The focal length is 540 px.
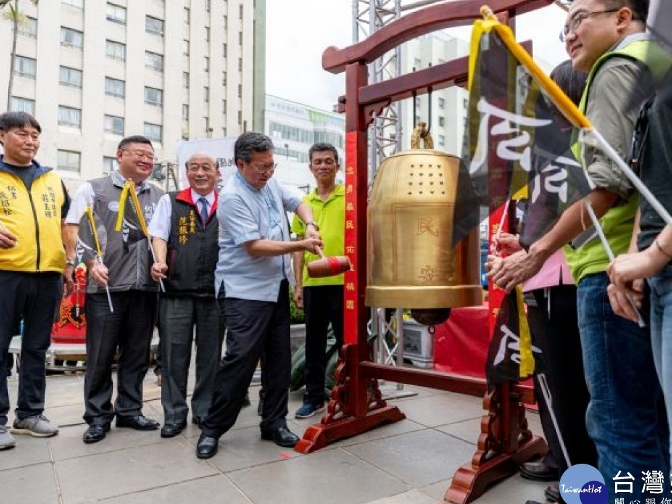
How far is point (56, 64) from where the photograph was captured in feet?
82.9

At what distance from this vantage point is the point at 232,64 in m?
32.5

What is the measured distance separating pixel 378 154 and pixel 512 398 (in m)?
4.70

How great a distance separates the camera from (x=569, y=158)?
4.62 feet

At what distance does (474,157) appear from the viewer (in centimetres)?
156

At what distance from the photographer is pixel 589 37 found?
61.9 inches

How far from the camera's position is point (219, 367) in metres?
3.16

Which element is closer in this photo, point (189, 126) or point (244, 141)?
point (244, 141)

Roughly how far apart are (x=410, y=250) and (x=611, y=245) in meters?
1.06

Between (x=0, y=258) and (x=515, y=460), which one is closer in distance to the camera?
(x=515, y=460)

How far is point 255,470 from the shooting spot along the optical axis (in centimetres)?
284

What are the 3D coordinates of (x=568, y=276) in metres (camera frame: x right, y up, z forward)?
(0.86, -0.09, 1.93)

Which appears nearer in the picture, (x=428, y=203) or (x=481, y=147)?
(x=481, y=147)

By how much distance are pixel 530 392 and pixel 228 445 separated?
5.85 feet

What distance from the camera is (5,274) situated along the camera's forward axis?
3.37 metres

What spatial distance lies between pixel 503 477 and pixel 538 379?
1.95 feet

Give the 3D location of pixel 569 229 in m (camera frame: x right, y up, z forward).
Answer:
(0.67, 0.06, 1.51)

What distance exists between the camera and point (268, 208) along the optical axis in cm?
329

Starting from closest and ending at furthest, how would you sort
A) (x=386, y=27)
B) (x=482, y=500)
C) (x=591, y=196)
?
(x=591, y=196) → (x=482, y=500) → (x=386, y=27)

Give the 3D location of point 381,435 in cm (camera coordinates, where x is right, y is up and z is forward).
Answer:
(29, -118, 343)

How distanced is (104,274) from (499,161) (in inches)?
111

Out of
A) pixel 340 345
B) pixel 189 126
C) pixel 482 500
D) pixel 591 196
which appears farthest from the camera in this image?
pixel 189 126

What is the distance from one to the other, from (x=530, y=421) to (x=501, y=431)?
4.16ft
